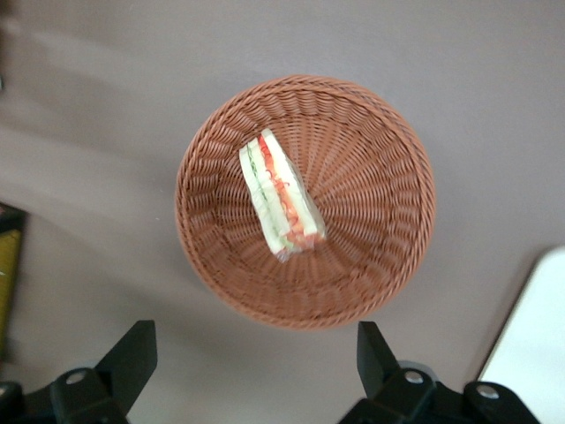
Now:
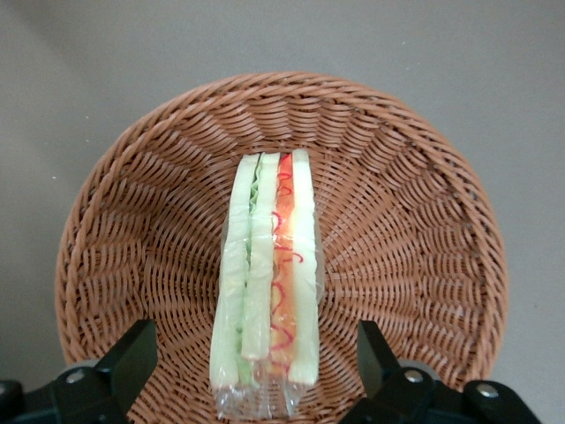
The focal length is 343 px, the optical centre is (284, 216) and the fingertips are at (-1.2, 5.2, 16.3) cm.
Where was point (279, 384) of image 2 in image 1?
[302, 240]
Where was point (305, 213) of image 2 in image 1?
[280, 161]
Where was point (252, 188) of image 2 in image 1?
[251, 164]
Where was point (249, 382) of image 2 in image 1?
[288, 244]
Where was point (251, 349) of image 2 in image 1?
[282, 231]
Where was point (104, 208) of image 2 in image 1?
[190, 216]
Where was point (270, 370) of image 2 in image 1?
[293, 237]
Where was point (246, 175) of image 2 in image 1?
[245, 159]
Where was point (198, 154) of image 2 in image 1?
[217, 163]
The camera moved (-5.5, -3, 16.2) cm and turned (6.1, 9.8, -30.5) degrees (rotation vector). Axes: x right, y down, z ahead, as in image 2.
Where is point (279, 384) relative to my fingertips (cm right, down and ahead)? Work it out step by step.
Match in image 1: (302, 240)
Lens distortion: small
Without the rotation = (302, 240) rotated by (-6.1, -9.8, 30.5) degrees = (221, 266)
Disparity in y = 266 - 384 = -118 px
Pixels from centre = 266 - 216 = 50 px
Depth = (focal length * move down - pixels from centre * move ahead) / disparity = (343 * (-3) - 50 * 16.2) / (-118) = (-1029 - 810) / (-118) = -1839 / (-118) = 15.6 cm
Right of the camera = (x - centre x) * depth / focal length = (279 - 284) * 15.6 / 343 = -0.2 cm
Down from the camera = (y - centre y) * depth / focal length = (384 - 216) * 15.6 / 343 = 7.6 cm
From the fingertips = (right, down, depth) - fingertips = (-0.2, 7.6, 15.6) - (-1.2, 5.2, 16.3) = (1.0, 2.4, -0.7) cm
Between the fingers? no
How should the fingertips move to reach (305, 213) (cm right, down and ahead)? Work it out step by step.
Match in image 1: (280, 161)
Lens distortion: small
Without the rotation = (280, 161) rotated by (-6.1, -9.8, 30.5) degrees = (243, 186)
Disparity in x = 243 - 305 = -62 px
Pixels from centre = 243 - 284 = -41 px
Depth = (focal length * move right - pixels from centre * move ahead) / disparity = (343 * (-5.5) - (-41) * 16.2) / (-62) = (-1886.5 - (-664.2)) / (-62) = -1222.3 / (-62) = 19.7 cm
Right of the camera = (x - centre x) * depth / focal length = (305 - 284) * 19.7 / 343 = 1.2 cm
Down from the camera = (y - centre y) * depth / focal length = (213 - 216) * 19.7 / 343 = -0.2 cm
From the fingertips = (right, down, depth) - fingertips = (1.2, -0.2, 19.7) - (-1.2, 5.2, 16.3) = (2.4, -5.4, 3.4) cm
Between the fingers? no
